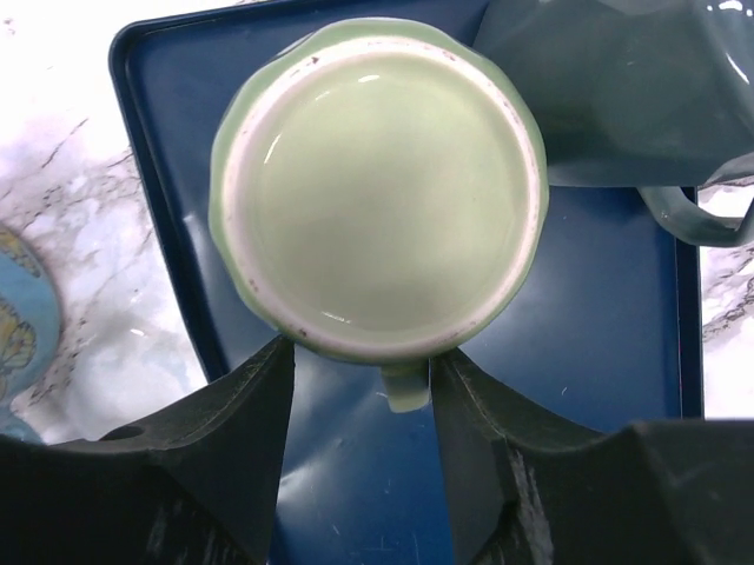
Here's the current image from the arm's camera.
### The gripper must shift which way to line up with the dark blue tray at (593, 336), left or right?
Right

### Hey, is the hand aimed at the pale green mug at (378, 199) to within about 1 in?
No

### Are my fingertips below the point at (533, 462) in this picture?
No

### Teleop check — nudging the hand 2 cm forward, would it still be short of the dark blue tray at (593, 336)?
Yes

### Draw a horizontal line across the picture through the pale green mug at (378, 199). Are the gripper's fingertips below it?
Yes

